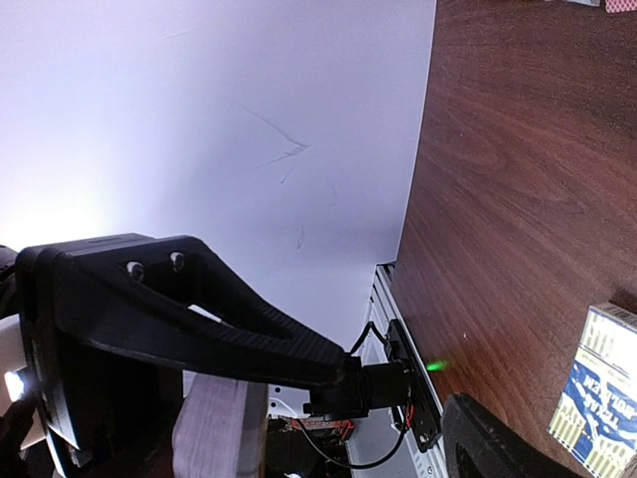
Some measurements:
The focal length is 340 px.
Prompt: Please say if the card box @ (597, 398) is on the left or right of the tool.
Response: That's right.

Prompt: Is the card box higher or lower than the gripper's aim point in the wrist camera, and by what distance? In millimetres, please. A rough figure will do.
Response: That's 46 mm down, gripper frame.

Prompt: Relative to the gripper, is the pale slab on the left?
Response: Yes.

Prompt: Tell me how far into the scene the card box sits, measured from the camera. In millimetres, please. A rough figure will do.
Response: Approximately 127 mm.

